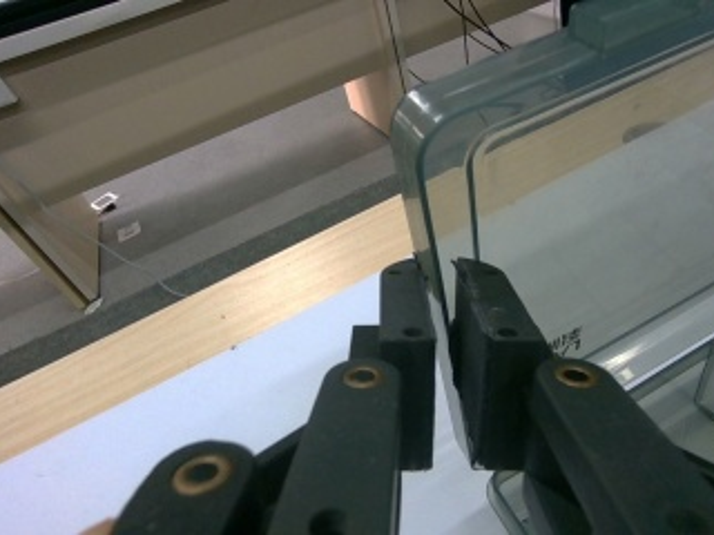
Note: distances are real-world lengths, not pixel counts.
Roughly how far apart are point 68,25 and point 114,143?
0.315 m

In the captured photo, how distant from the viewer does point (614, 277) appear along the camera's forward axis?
6.68 inches

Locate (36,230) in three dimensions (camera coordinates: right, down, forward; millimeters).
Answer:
(-873, -101, 1402)

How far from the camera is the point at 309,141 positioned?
207.2cm

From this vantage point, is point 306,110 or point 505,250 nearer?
point 505,250

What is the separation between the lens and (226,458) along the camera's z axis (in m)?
0.059

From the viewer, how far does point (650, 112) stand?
0.115 meters

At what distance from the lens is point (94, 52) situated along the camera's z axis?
1233 millimetres

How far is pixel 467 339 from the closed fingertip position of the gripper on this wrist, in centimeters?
2.4

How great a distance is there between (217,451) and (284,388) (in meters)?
0.199

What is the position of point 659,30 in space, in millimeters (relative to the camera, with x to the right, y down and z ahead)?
(62, -48, 93)

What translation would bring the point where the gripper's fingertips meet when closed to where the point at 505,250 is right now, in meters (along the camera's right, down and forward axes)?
(0.019, -0.012, 0.011)

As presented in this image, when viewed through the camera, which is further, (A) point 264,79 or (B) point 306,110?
(B) point 306,110

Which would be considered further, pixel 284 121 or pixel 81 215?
pixel 284 121

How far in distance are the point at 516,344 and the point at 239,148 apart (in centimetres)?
225.2

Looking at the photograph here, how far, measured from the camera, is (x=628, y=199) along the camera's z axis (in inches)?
5.66

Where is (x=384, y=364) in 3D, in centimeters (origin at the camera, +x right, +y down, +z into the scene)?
(0.4, 1.5, 7.4)

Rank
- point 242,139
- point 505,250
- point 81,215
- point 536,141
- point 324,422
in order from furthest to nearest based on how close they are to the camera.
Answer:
point 242,139 > point 81,215 > point 505,250 > point 536,141 > point 324,422

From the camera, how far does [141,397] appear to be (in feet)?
0.914

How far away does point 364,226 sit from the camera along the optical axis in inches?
15.03

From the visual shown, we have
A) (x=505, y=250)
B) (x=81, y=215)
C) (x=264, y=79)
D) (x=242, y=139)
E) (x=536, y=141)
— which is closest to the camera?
(x=536, y=141)

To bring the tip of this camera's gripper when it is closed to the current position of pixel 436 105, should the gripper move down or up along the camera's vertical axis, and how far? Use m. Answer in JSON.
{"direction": "up", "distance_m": 0.037}

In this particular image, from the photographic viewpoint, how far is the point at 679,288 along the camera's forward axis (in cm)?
19.4

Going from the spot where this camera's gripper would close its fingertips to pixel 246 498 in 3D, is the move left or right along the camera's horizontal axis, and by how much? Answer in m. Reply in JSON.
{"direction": "left", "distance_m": 0.032}

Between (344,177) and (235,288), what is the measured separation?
1.442 m

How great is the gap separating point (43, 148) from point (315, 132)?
1062 millimetres

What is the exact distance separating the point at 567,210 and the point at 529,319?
0.061 meters
